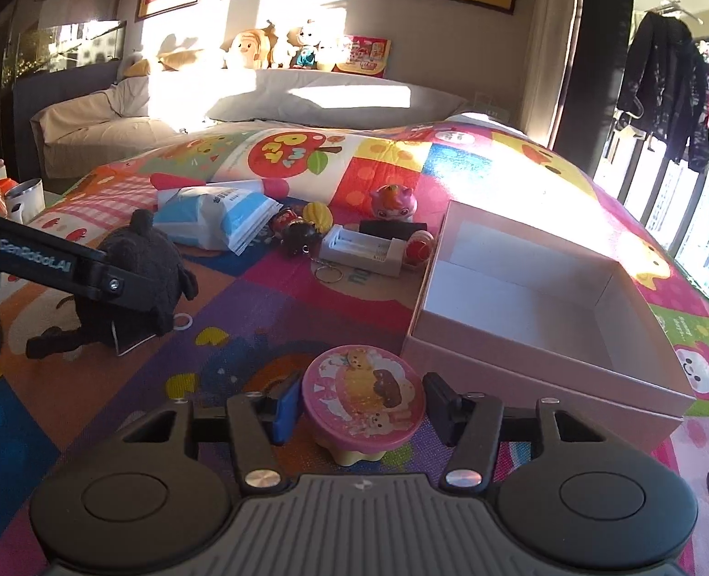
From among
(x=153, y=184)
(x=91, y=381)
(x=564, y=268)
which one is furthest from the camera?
(x=153, y=184)

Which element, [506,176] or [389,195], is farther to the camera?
[506,176]

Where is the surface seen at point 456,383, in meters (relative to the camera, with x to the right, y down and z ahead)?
(0.052, 0.049, 0.166)

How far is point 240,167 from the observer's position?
0.472 m

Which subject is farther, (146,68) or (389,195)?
(146,68)

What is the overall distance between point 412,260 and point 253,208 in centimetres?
15.9

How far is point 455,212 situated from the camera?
30.8 cm

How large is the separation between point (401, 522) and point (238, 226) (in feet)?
0.926

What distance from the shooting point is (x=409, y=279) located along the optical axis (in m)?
0.304

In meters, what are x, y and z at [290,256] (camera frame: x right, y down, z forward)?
(-0.059, -0.029, 0.310)

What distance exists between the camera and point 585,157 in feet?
3.370

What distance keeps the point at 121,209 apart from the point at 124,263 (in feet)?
0.928

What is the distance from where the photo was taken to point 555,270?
0.300m

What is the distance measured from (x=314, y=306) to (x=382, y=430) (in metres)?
0.155

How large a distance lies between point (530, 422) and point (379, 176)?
1.341 feet

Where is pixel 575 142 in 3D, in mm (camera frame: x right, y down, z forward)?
(805, -546, 976)

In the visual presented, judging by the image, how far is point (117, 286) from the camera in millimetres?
133

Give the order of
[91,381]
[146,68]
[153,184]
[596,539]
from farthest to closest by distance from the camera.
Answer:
[146,68] > [153,184] > [91,381] > [596,539]

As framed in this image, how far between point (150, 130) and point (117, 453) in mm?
1608

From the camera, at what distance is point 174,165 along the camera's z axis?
498 millimetres

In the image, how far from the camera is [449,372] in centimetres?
16.4

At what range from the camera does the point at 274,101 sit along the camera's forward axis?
1.395m

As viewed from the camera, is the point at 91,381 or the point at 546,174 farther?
the point at 546,174
